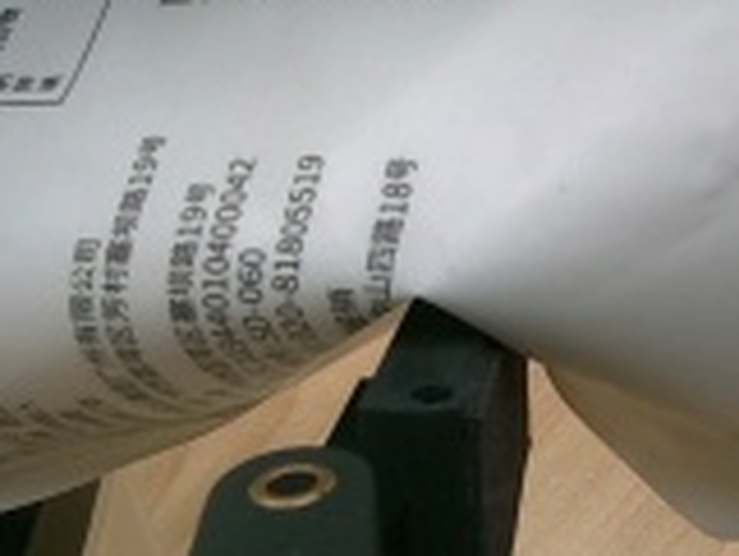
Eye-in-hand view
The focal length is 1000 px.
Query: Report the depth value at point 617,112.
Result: Depth: 7.1 cm.
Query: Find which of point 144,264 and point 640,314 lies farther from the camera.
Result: Point 144,264 is the more distant one.
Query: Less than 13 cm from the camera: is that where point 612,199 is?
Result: Yep
